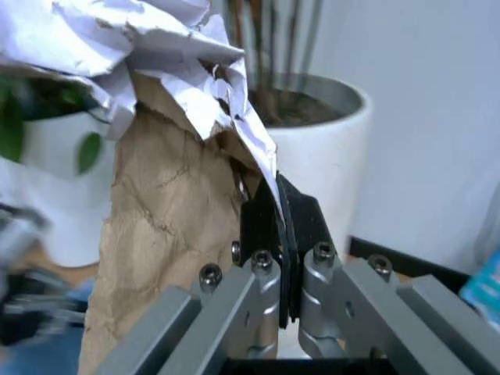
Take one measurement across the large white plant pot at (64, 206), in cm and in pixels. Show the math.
Real size ≈ 50.0 cm
Edges: (61, 265), (71, 115)
Size in the image = √((71 - 61)² + (265 - 115)²) = 150 px
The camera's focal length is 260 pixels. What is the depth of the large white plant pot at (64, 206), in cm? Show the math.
Depth = focal length · real size / size in the image = 260 · 50.0 / 150 = 86.7 cm
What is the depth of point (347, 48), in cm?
79.6
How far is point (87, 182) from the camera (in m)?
0.875
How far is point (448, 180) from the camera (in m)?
0.767
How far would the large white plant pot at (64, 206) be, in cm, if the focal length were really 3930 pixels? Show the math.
Depth = focal length · real size / size in the image = 3930 · 50.0 / 150 = 1310.0 cm
